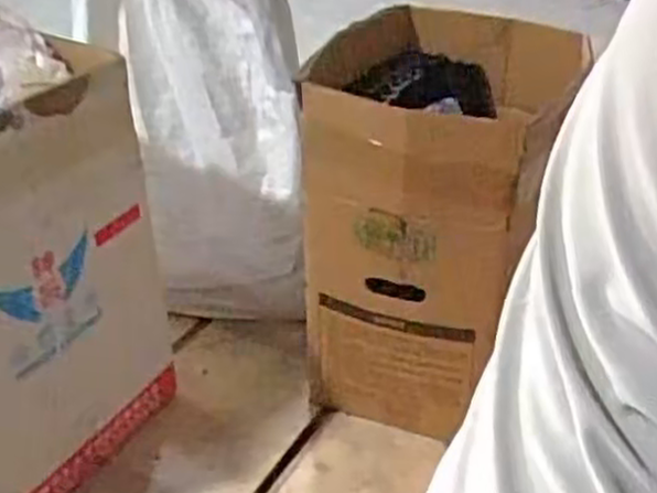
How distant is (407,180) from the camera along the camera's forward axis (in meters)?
1.065

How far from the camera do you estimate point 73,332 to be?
1.106 meters

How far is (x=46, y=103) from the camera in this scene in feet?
3.260

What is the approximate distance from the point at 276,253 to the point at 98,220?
1.544 feet

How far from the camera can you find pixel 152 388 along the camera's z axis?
4.318 feet

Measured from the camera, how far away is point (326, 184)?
1134mm

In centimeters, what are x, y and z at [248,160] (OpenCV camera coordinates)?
(-11.9, -13.1, 137.5)

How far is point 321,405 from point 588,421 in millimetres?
1199

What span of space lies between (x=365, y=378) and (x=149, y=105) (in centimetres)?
56.1

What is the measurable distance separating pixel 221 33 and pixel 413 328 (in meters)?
0.596

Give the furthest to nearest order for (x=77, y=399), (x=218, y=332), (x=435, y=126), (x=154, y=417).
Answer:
(x=218, y=332) > (x=154, y=417) > (x=77, y=399) > (x=435, y=126)

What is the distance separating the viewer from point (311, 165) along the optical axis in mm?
1129

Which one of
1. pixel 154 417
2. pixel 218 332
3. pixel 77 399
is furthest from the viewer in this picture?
pixel 218 332

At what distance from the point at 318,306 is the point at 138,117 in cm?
43.0

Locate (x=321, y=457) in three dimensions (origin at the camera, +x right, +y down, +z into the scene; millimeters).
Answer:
(-8, 306, 1237)

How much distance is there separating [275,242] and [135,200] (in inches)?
16.07

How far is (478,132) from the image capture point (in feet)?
3.269

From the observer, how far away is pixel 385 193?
1.092 m

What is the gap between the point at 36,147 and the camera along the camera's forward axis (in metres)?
0.990

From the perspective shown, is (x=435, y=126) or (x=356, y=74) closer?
(x=435, y=126)

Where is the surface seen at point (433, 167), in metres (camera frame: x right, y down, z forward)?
(0.129, -0.094, 1.033)

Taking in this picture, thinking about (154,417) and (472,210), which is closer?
(472,210)
